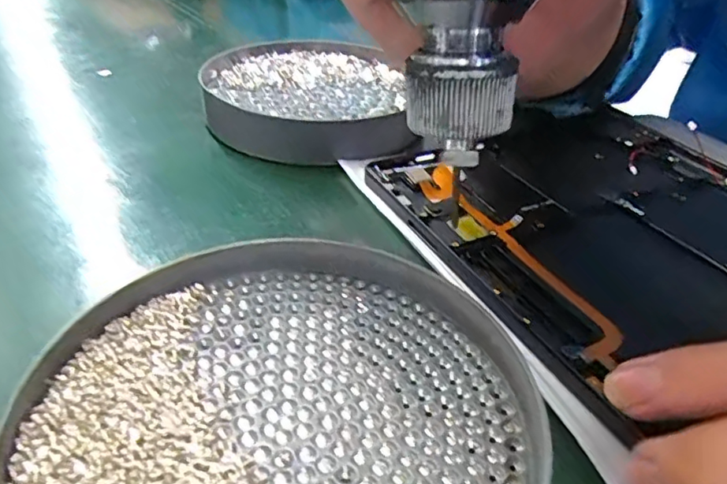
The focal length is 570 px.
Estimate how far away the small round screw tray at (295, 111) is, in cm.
29.1
